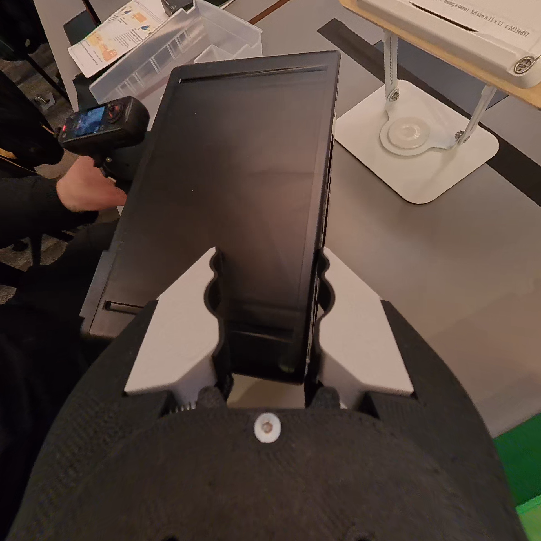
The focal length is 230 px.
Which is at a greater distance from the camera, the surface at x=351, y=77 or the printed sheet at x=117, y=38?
printed sheet at x=117, y=38
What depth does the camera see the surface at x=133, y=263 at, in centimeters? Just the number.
15.9
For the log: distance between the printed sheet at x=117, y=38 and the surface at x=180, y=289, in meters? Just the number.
0.838
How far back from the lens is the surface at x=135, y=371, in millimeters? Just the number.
64
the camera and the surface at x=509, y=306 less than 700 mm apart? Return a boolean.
True
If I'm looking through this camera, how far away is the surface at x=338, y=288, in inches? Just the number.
3.8
